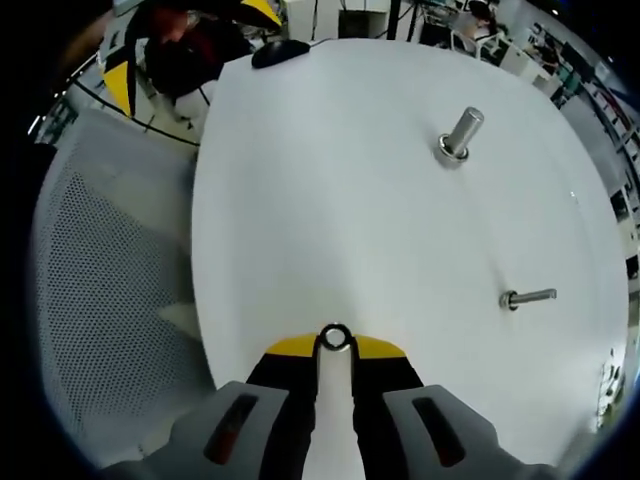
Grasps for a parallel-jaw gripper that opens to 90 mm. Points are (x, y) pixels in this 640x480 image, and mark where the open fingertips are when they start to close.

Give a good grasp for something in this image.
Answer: [[442, 122], [481, 148]]

